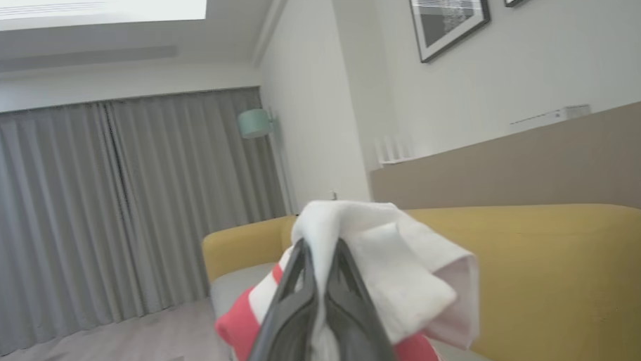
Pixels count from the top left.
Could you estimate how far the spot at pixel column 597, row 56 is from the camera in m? 1.09 m.
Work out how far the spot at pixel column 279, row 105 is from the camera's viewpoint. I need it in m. 3.31 m.
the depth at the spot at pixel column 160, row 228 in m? 3.34 m.
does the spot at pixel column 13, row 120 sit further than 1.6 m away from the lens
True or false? True.
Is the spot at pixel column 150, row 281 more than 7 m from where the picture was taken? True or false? False.
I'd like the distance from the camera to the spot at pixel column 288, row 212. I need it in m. 3.67 m.
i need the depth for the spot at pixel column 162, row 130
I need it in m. 3.49 m.
